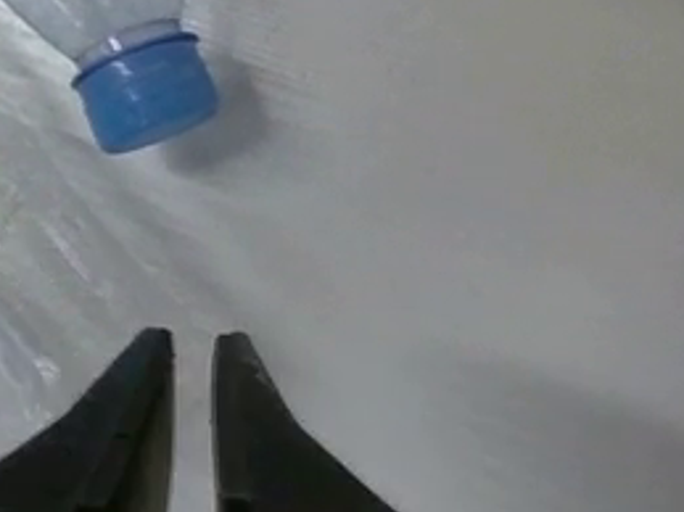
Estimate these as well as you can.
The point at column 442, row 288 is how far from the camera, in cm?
28.3 cm
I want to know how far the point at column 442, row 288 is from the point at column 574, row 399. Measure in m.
0.045 m
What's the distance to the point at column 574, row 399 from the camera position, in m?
0.283 m
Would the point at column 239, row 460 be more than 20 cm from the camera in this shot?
no
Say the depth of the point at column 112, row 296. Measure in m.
0.290 m
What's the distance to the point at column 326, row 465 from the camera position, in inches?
3.8 in
